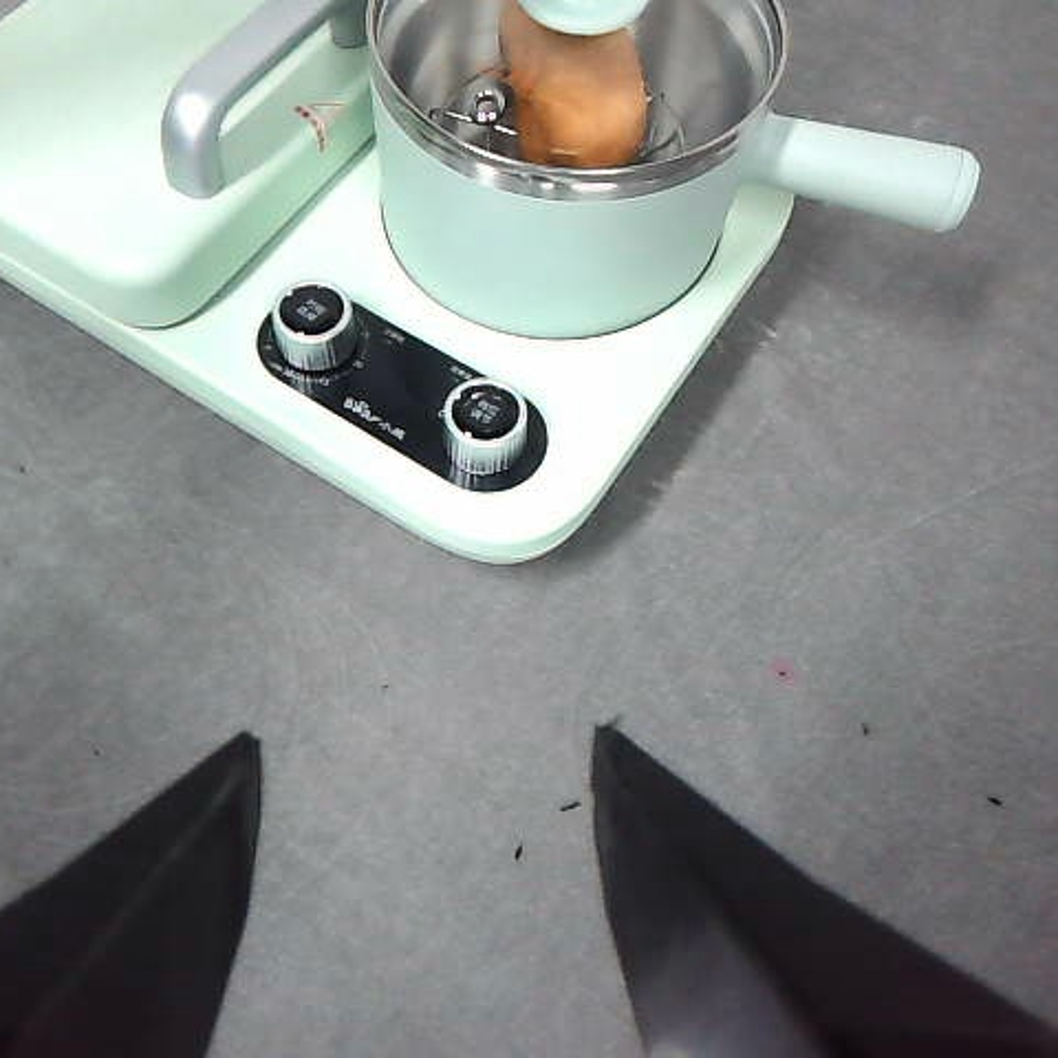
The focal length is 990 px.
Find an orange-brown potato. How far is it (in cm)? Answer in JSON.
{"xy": [583, 100], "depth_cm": 37.3}
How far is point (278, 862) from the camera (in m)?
0.380
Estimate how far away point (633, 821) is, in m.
0.099
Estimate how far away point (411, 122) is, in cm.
36.0
